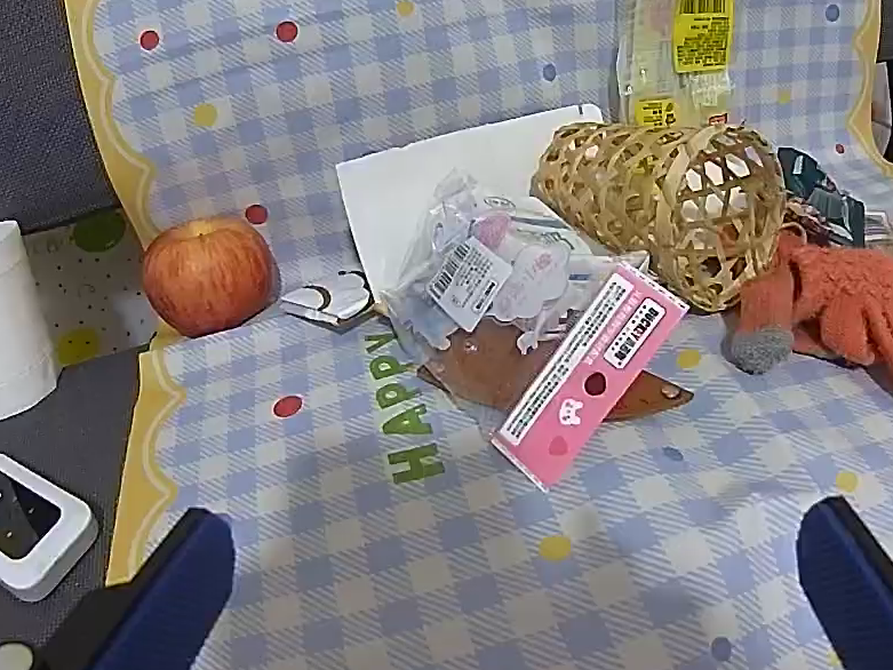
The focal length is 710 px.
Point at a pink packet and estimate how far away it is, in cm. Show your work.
Pixel: (620, 330)
Edges: (517, 465), (656, 283)
Size in the image = √((656 - 517)² + (465 - 283)²) = 229 px
Real size ≈ 9.3 cm
Distance = focal length × real size / size in the image = 710 × 9.3 / 229 = 28.8 cm
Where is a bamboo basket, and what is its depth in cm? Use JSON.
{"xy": [690, 197], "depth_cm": 32.0}
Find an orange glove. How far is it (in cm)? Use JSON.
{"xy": [848, 289], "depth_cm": 31.7}
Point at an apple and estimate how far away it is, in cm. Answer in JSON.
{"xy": [207, 274], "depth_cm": 37.9}
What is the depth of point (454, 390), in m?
0.325
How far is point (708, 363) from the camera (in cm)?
32.8
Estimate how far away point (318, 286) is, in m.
0.399
